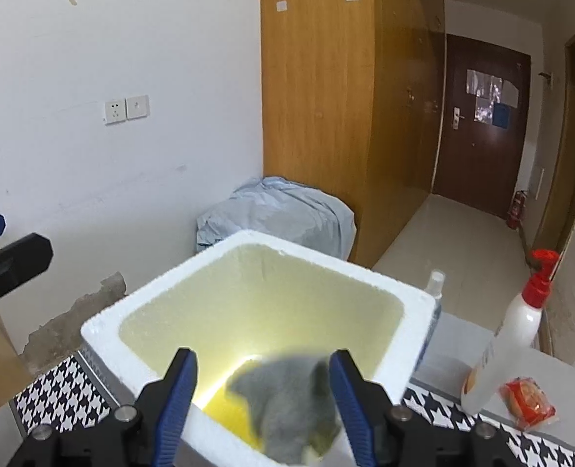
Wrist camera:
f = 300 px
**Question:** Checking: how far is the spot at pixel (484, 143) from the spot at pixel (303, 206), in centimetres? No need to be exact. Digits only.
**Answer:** 284

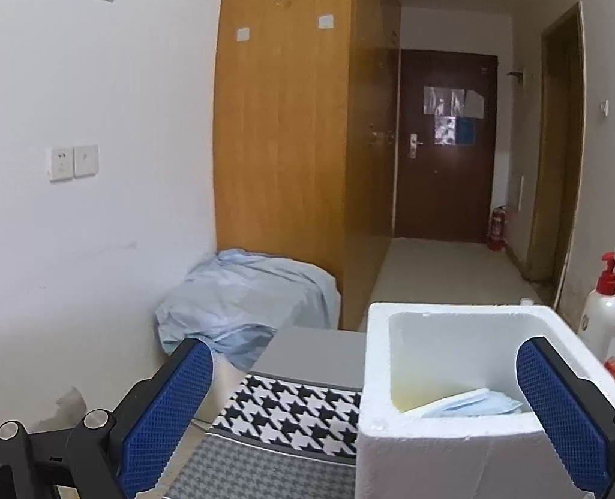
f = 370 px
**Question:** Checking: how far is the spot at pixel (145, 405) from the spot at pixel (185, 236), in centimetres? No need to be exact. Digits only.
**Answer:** 142

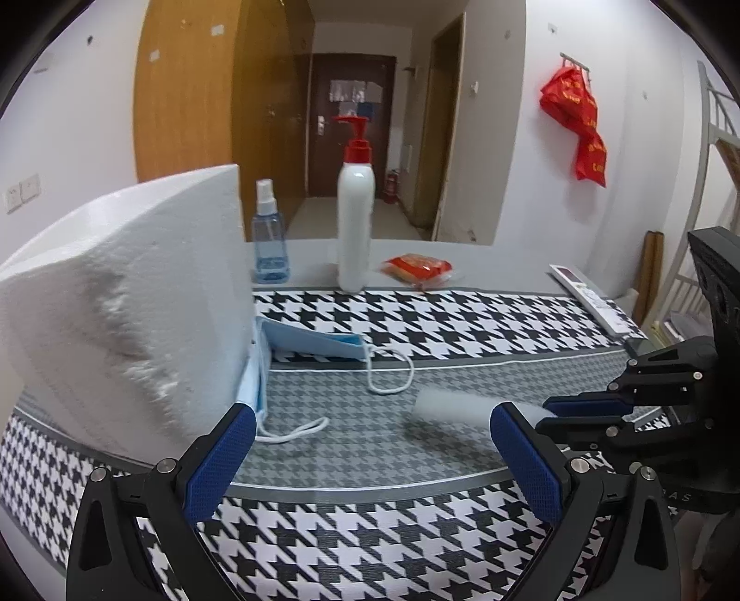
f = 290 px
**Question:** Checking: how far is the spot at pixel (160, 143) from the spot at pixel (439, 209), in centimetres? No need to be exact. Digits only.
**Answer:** 191

